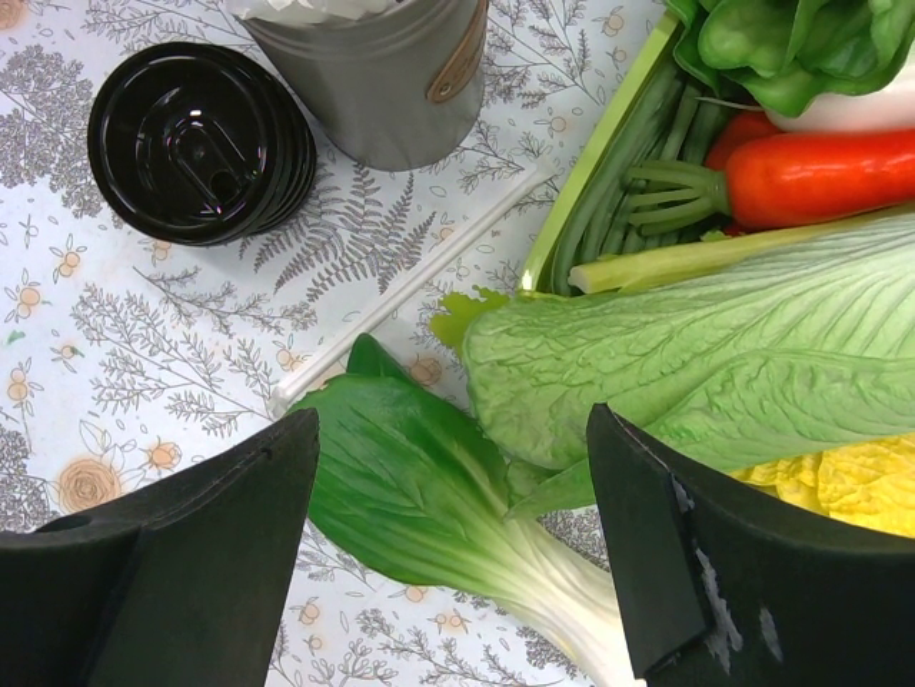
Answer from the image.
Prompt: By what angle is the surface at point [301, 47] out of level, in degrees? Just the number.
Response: 88

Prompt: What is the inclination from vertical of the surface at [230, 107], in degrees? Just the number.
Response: 57

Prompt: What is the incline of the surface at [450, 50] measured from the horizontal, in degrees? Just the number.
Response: 89

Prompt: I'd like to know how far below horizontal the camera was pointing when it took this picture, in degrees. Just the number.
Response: 87

